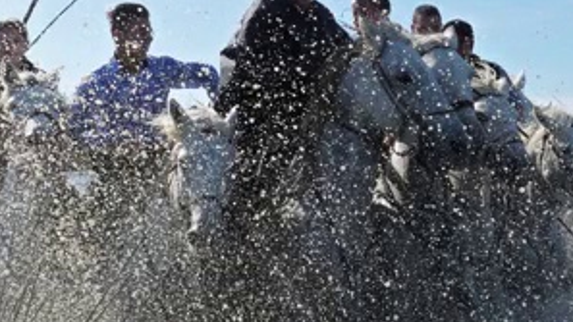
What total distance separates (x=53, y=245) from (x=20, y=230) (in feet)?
0.81

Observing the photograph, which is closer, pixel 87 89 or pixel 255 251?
pixel 255 251

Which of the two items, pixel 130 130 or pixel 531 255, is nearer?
pixel 130 130

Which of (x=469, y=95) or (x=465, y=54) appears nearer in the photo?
(x=469, y=95)

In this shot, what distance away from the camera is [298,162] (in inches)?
207

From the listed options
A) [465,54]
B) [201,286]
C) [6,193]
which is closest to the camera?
[201,286]

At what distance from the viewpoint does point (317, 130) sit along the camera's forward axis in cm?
526

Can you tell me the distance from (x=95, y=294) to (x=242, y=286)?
1.20 metres

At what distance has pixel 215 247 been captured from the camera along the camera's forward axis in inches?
196

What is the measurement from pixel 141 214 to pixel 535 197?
3.49m

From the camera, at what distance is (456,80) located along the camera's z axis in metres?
5.65

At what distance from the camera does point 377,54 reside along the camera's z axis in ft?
17.8

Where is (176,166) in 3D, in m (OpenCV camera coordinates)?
(-0.52, 0.03, 5.24)

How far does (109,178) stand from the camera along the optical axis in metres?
6.53

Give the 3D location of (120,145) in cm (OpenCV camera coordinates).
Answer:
(-98, -9, 652)

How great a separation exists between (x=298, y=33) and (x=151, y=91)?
65.5 inches

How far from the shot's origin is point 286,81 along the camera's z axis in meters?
5.50

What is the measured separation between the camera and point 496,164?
656cm

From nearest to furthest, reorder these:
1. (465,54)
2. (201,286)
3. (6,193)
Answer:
(201,286) < (6,193) < (465,54)

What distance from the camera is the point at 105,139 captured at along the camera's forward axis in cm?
656

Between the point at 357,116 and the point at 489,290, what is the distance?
1990 mm

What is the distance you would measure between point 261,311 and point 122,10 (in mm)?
2870

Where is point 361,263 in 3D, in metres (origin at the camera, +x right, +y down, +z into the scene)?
(0.35, 0.48, 5.10)
